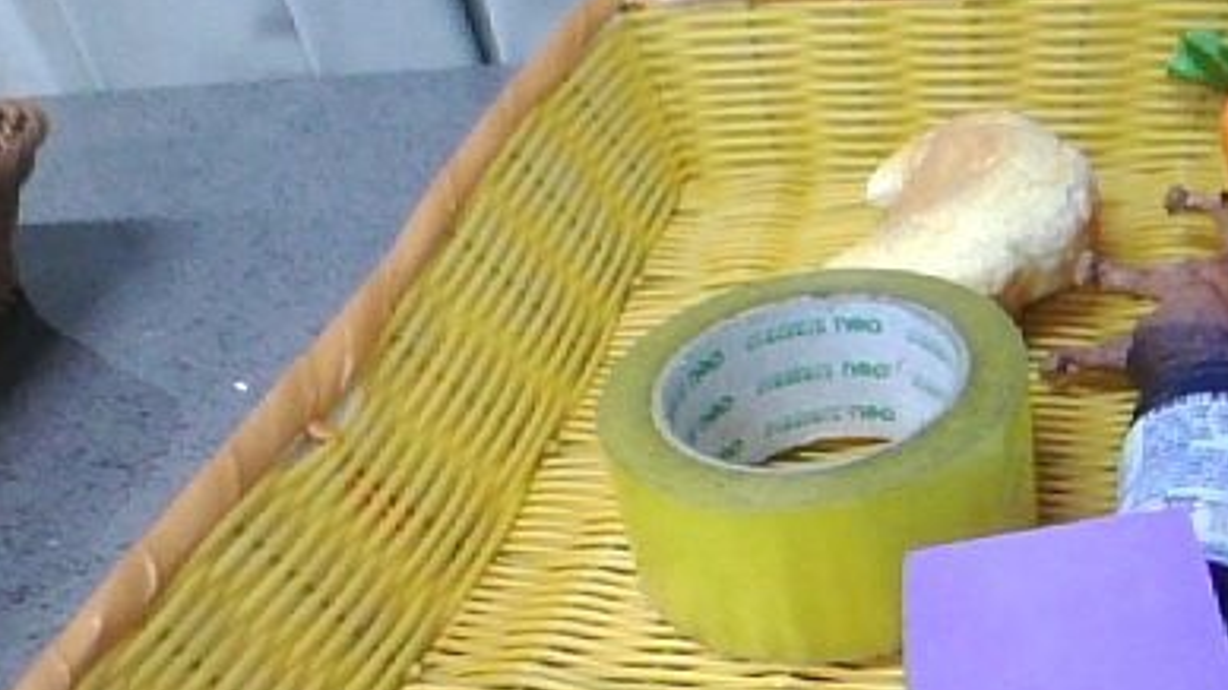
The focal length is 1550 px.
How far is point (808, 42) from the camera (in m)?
0.553
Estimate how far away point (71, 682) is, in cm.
32.8
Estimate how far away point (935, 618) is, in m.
0.302
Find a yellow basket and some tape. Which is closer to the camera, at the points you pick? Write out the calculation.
Yellow basket: at (390, 612), depth: about 40.3 cm
Tape: at (770, 552), depth: about 36.2 cm
Compare the depths: 36.2 < 40.3
Closer: tape
